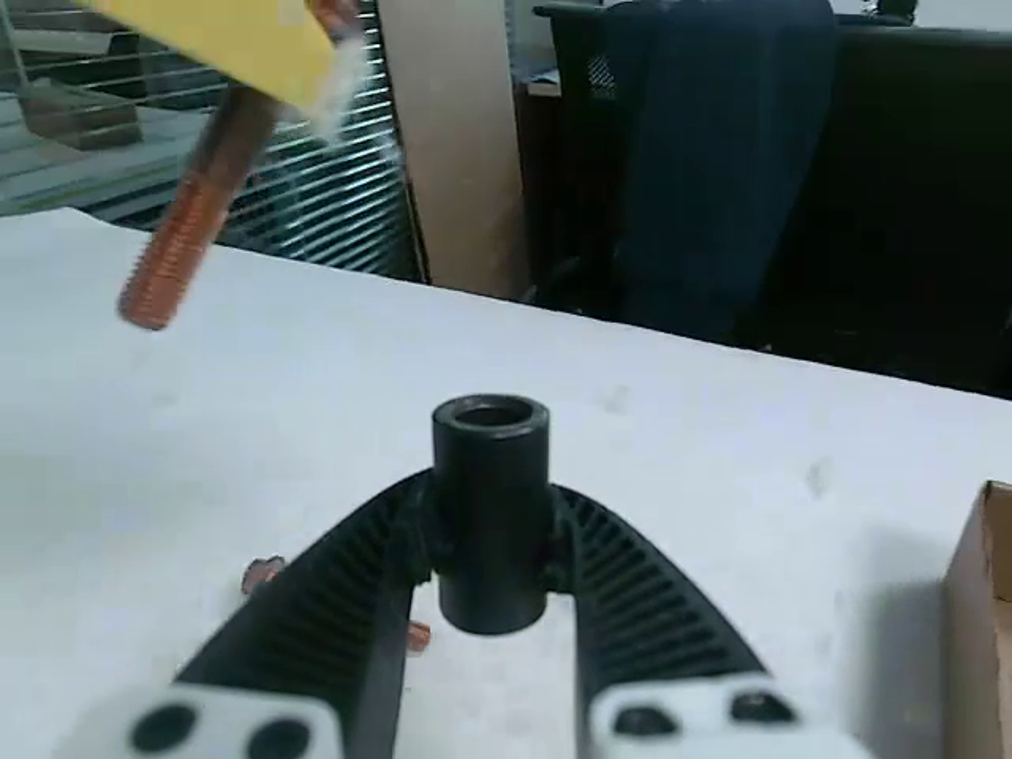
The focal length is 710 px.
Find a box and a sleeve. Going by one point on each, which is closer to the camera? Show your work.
Box: pixel (989, 633), depth ≈ 20.6 cm
Sleeve: pixel (490, 473), depth ≈ 11.6 cm
Depths: 11.6 < 20.6
Closer to the camera: sleeve
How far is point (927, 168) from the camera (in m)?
0.478
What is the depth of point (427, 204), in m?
1.108
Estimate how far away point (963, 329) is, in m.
0.561
